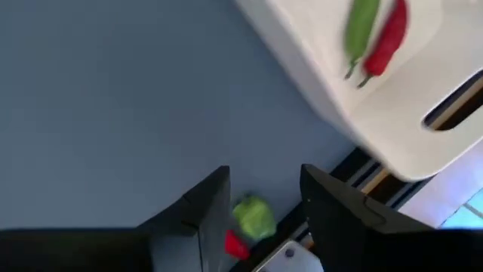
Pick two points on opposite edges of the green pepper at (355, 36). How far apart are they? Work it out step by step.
Physical span ≈ 1.8 cm
Edges: (344, 33), (368, 40)
Apparent span = √((368 - 344)² + (40 - 33)²) = 25 px
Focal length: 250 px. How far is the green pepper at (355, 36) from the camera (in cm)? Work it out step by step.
Depth = focal length × physical span / apparent span = 250 × 1.8 / 25 = 18.0 cm
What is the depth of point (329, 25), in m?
0.170
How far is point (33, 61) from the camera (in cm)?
14.1
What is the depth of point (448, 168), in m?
0.239
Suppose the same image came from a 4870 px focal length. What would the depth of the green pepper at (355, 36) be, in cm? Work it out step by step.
Depth = focal length × physical span / apparent span = 4870 × 1.8 / 25 = 350.6 cm
